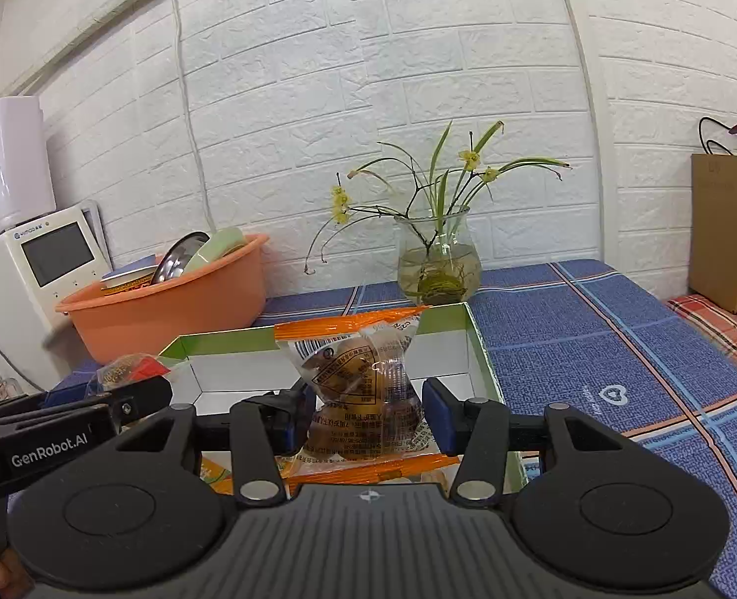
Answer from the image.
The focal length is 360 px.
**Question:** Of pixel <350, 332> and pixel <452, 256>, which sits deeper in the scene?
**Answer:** pixel <452, 256>

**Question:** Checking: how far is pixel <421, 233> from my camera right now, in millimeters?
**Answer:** 453

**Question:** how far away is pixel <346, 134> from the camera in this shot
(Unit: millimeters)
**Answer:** 525

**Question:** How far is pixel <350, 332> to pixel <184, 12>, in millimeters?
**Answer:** 712

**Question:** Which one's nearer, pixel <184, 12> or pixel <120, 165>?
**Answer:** pixel <184, 12>

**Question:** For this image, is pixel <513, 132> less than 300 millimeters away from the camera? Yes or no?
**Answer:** No.

